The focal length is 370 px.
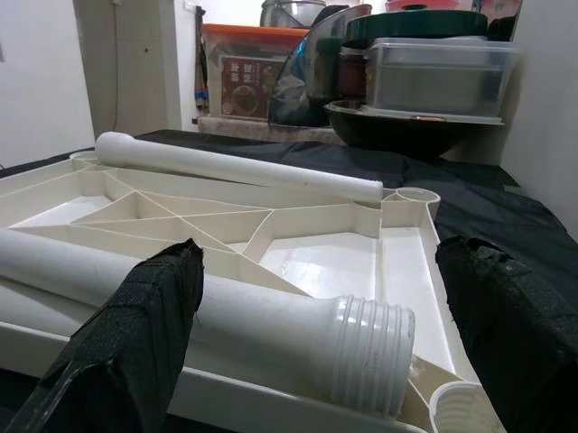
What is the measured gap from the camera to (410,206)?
41.7cm

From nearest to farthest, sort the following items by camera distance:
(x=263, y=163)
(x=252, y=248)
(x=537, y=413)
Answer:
(x=537, y=413), (x=252, y=248), (x=263, y=163)

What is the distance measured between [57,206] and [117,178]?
3.09 inches

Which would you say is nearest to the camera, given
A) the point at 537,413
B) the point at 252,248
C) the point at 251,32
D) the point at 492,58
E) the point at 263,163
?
the point at 537,413

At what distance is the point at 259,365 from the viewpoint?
0.163 m

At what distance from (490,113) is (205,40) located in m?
0.812

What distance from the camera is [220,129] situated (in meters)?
1.118

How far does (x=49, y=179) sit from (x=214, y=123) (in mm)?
697

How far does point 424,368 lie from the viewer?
0.175 m

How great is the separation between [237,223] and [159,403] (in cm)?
28.5

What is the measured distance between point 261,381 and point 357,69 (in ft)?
3.587

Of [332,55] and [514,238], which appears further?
[332,55]

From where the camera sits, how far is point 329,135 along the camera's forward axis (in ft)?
3.557

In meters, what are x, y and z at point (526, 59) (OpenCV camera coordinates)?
(0.437, -0.287, 0.672)

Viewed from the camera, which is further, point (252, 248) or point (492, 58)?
point (492, 58)

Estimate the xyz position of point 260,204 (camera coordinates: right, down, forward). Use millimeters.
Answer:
(-33, -12, 426)

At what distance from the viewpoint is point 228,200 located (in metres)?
0.436

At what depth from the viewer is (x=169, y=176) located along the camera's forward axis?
46.2 cm

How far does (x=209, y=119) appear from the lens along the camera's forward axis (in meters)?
1.115

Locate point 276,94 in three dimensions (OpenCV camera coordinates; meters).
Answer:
(-0.037, -0.352, 1.072)

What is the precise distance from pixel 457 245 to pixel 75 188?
1.558 ft

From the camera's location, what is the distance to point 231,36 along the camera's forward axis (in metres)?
1.065

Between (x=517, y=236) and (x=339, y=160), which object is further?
(x=339, y=160)
